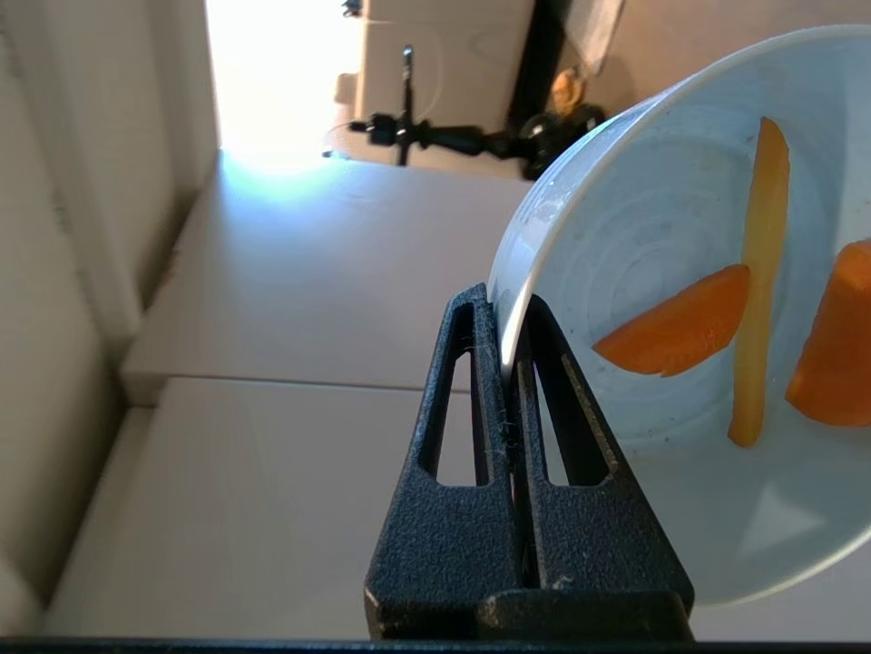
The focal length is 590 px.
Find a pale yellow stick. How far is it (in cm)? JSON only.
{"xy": [765, 230], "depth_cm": 16.7}
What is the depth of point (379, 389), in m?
0.474
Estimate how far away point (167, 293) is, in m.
0.503
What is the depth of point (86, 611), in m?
0.321
